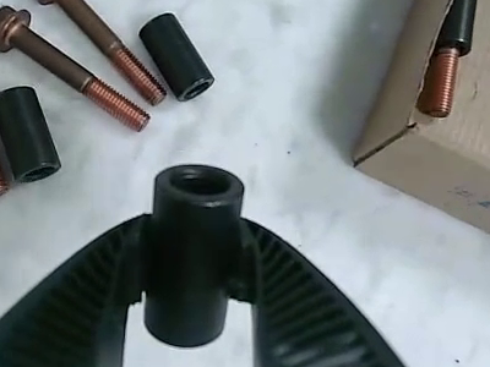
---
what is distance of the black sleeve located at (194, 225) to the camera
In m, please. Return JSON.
{"result_m": 0.113}
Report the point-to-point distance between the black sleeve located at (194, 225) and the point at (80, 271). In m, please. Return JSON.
{"result_m": 0.024}
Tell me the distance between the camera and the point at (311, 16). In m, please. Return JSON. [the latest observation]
{"result_m": 0.233}
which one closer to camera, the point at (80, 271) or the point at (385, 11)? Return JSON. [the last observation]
{"result": "point at (80, 271)"}
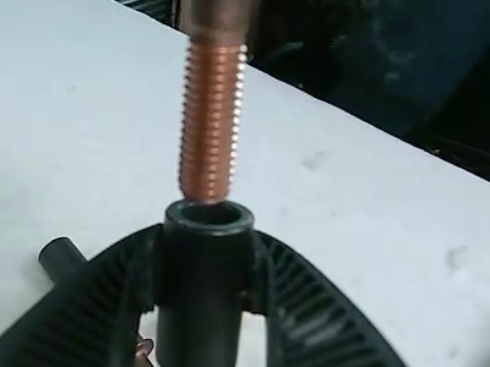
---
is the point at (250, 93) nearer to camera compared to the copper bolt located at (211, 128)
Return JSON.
{"result": false}
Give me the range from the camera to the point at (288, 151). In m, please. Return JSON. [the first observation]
{"result_m": 0.217}
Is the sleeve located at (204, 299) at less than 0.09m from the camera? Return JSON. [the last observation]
{"result": false}
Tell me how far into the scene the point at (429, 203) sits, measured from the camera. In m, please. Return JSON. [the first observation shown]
{"result_m": 0.214}
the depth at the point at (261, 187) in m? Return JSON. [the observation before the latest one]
{"result_m": 0.213}
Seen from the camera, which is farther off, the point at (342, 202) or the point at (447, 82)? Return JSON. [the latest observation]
{"result": "point at (447, 82)"}
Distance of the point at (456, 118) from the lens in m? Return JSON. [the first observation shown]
{"result_m": 0.225}
